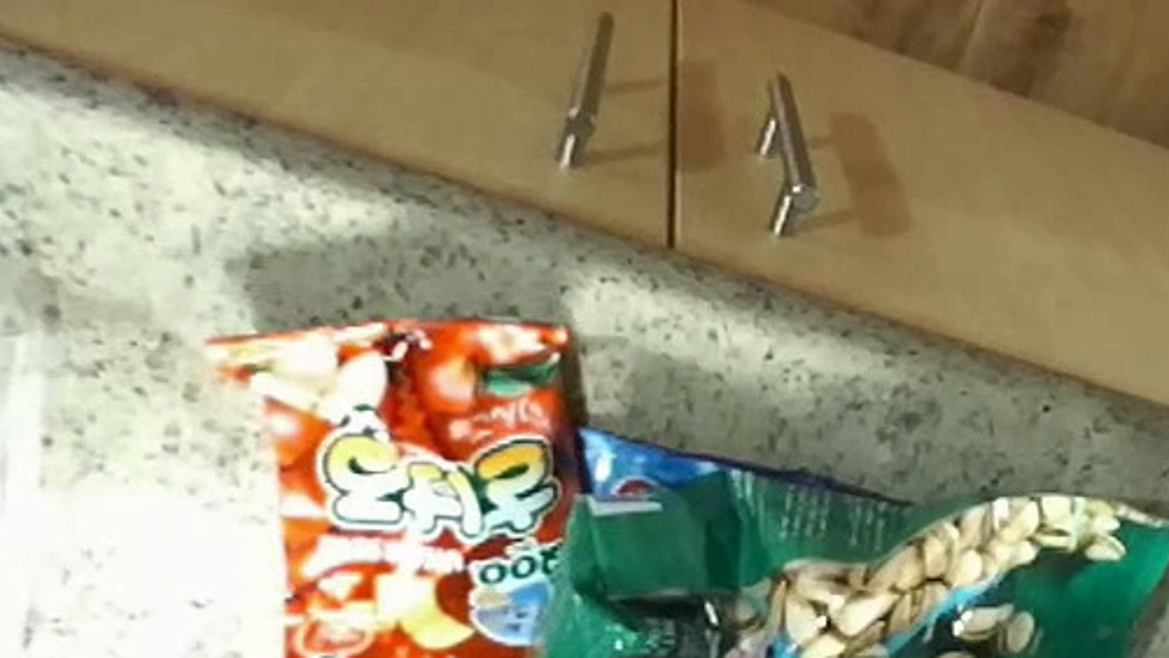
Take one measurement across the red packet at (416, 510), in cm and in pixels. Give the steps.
True size ≈ 9.0 cm
Edge pixels: (281, 523), (576, 496)
Apparent size = sqrt((576 - 281)^2 + (523 - 496)^2) = 296 px
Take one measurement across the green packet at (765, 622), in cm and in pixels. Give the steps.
True size ≈ 18.3 cm
Edge pixels: (545, 626), (1140, 617)
Apparent size = sqrt((1140 - 545)^2 + (626 - 617)^2) = 595 px
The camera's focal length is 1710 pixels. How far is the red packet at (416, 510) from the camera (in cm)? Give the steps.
Distance = focal length * true size / apparent size = 1710 * 9.0 / 296 = 52.0 cm
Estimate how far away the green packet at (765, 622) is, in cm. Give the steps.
Distance = focal length * true size / apparent size = 1710 * 18.3 / 595 = 52.6 cm
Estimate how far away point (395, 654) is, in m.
0.55
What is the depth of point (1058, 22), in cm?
130.3
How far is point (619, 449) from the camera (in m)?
0.53
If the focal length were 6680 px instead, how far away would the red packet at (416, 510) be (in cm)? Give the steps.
Distance = focal length * true size / apparent size = 6680 * 9.0 / 296 = 203.1 cm
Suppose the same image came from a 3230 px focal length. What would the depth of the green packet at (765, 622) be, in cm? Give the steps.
Distance = focal length * true size / apparent size = 3230 * 18.3 / 595 = 99.3 cm
